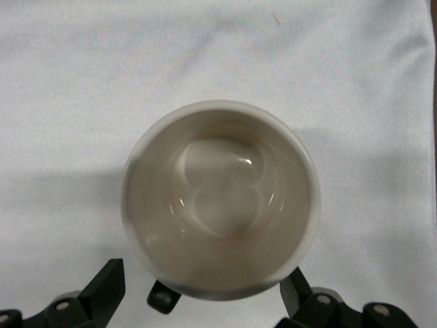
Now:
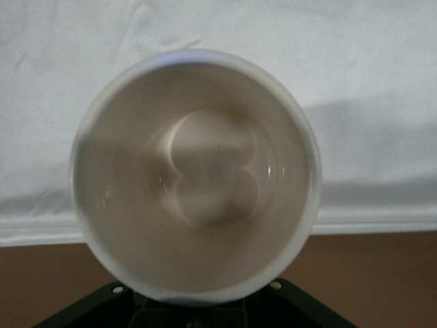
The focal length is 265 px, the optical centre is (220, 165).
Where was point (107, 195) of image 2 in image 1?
moved
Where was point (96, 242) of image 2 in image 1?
moved
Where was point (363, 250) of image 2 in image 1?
out of view
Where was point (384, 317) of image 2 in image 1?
out of view
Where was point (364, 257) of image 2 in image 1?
out of view
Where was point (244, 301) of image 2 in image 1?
on the gripper
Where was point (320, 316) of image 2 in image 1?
on the gripper
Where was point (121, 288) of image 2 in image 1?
on the gripper
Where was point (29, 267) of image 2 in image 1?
out of view
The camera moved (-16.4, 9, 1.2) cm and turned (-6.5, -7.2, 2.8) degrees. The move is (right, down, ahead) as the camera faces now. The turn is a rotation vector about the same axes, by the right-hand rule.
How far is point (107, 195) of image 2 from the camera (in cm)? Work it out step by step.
Same point in image 1: it moved, so can't triangulate
Depth ≈ 12.0 cm
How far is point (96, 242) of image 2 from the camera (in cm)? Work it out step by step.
Same point in image 1: it moved, so can't triangulate
Depth ≈ 10.1 cm
